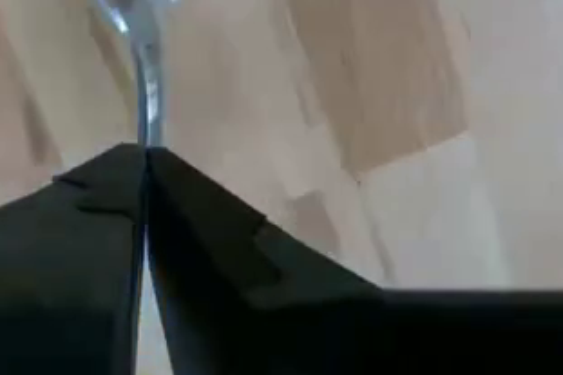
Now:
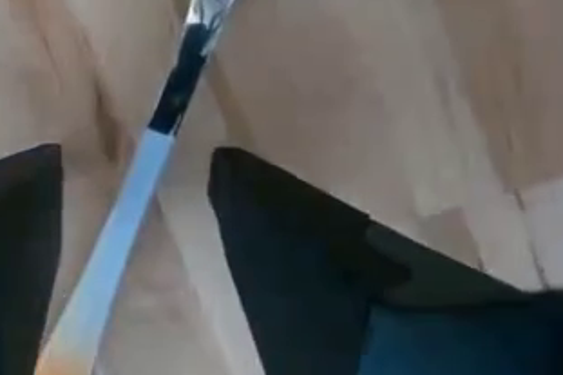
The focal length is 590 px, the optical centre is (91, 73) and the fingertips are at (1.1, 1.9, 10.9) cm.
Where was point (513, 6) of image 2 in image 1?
[343, 8]
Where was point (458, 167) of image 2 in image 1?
[313, 154]
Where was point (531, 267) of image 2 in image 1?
[371, 236]
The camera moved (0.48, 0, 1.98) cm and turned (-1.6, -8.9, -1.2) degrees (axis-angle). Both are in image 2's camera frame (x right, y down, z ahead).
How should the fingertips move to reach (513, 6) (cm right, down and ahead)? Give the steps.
In image 1: (343, 8)
Lens distortion: small
With the camera's turn undone = (343, 8) rotated by (1.6, 8.9, 1.2) degrees = (463, -8)
Parallax in x = 463 - 513 = -50 px
Pixels from centre = 463 - 91 = 372 px
Depth = (focal length * move right - pixels from centre * move ahead) / parallax = (590 * 0.48 - 372 * 1.98) / (-50) = (283.2 - 736.56) / (-50) = -453.36 / (-50) = 9.1 cm
Right of the camera = (x - centre x) * depth / focal length = (513 - 91) * 9.1 / 590 = 6.5 cm
Down from the camera = (y - centre y) * depth / focal length = (6 - 73) * 9.1 / 590 = -1.0 cm
Offset = (right, down, depth) - fingertips = (6.5, -1.0, 9.1) - (1.1, 1.9, 10.9) = (5.4, -2.9, -1.8) cm
Is that point where the fingertips would close? no
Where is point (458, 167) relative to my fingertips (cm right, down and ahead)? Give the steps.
In image 1: (313, 154)
Lens distortion: small
With the camera's turn undone = (313, 154) rotated by (1.6, 8.9, 1.2) degrees = (422, 149)
Parallax in x = 422 - 458 = -36 px
Pixels from centre = 422 - 91 = 331 px
Depth = (focal length * move right - pixels from centre * move ahead) / parallax = (590 * 0.48 - 331 * 1.98) / (-36) = (283.2 - 655.38) / (-36) = -372.18 / (-36) = 10.3 cm
Right of the camera = (x - centre x) * depth / focal length = (458 - 91) * 10.3 / 590 = 6.4 cm
Down from the camera = (y - centre y) * depth / focal length = (167 - 73) * 10.3 / 590 = 1.6 cm
Offset = (right, down, depth) - fingertips = (6.4, 1.6, 10.3) - (1.1, 1.9, 10.9) = (5.3, -0.3, -0.6) cm
Is that point where the fingertips would close? no
